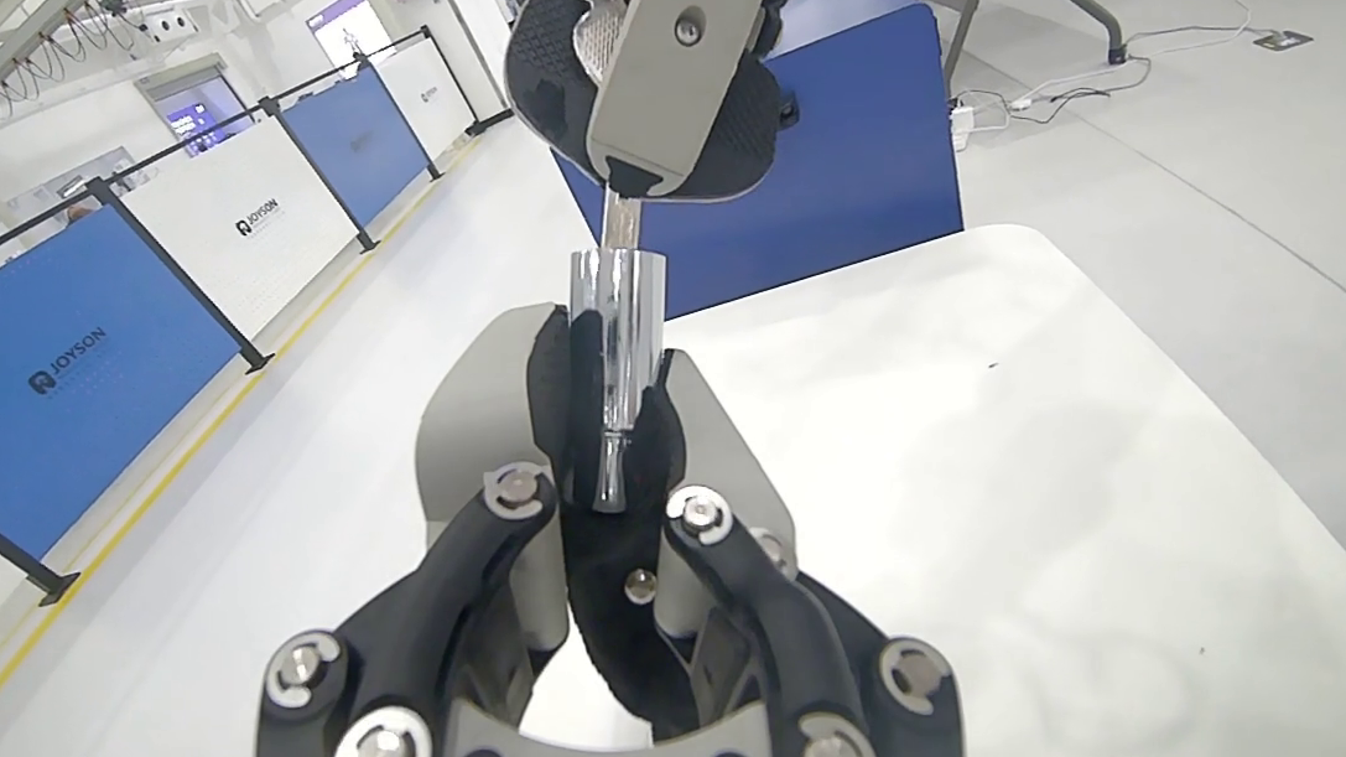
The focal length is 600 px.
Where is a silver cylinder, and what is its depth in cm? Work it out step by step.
Pixel: (611, 283)
Endpoints: (617, 248), (617, 511)
Span in pixels = 511 - 248 = 263 px
Actual span: about 5.1 cm
Depth = focal length * actual span / span in pixels = 600 * 5.1 / 263 = 11.6 cm
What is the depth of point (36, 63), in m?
4.350
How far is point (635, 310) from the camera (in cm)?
11.6
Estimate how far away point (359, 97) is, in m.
4.714
